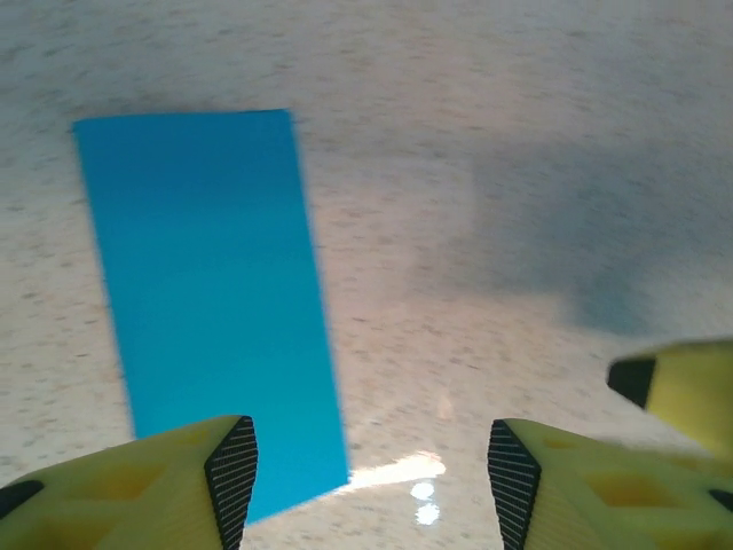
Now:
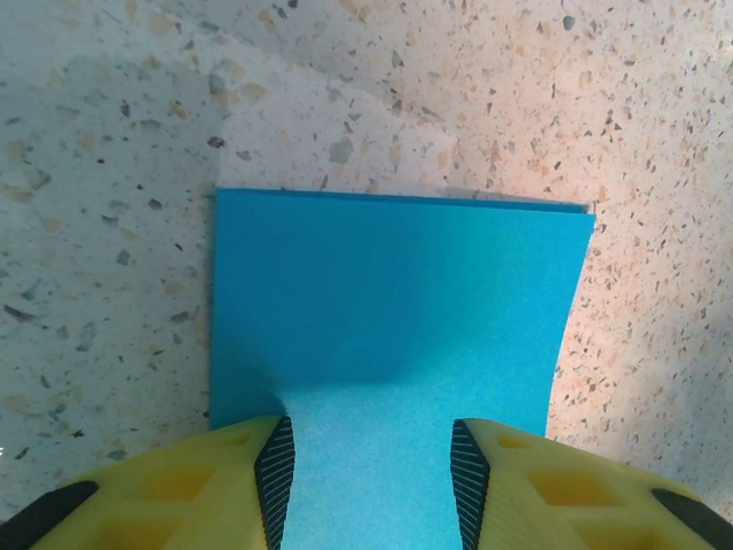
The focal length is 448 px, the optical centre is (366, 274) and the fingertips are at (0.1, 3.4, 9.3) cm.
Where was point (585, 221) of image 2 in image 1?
[283, 119]
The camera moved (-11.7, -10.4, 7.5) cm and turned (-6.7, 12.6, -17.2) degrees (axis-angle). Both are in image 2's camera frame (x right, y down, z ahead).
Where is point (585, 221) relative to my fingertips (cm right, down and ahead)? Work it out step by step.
Match in image 1: (283, 119)
Lens distortion: small
Without the rotation = (283, 119) rotated by (6.7, -12.6, 17.2) degrees = (234, 11)
Shift in x = 234 - 585 = -351 px
Pixels from centre = 234 - 366 = -132 px
Depth = (focal length · move right - pixels from centre · move ahead) / shift = (448 · (-11.7) - (-132) · 7.5) / (-351) = (-5241.6 - (-990)) / (-351) = -4251.6 / (-351) = 12.1 cm
Right of the camera = (x - centre x) · depth / focal length = (585 - 366) · 12.1 / 448 = 5.9 cm
Down from the camera = (y - centre y) · depth / focal length = (221 - 274) · 12.1 / 448 = -1.4 cm
From the fingertips = (right, down, depth) - fingertips = (5.9, -1.4, 12.1) - (0.1, 3.4, 9.3) = (5.8, -4.8, 2.8) cm
Between the fingers? no
